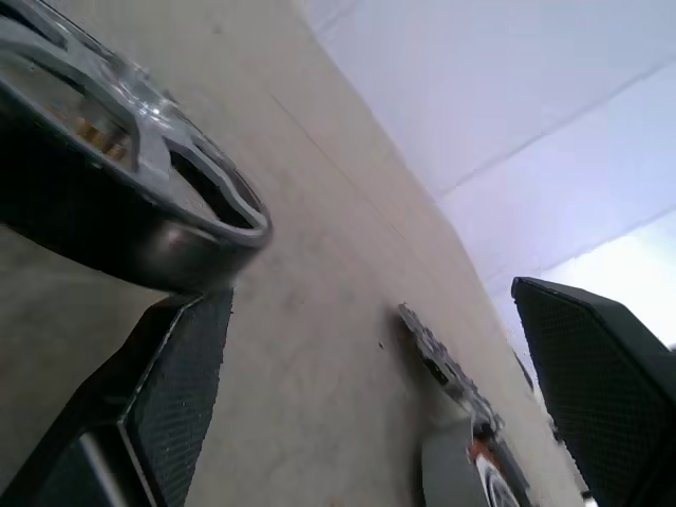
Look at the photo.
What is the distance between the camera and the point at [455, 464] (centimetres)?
Around 16.6 cm.

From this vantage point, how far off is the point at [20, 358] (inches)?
I'd say 3.0 in.

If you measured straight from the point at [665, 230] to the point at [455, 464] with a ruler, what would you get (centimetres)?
About 101.2 cm apart.

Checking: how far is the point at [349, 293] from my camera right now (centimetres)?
Close to 22.2 cm.

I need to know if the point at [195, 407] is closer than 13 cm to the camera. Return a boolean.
True

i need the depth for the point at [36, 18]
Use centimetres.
Roughly 9.7 cm.

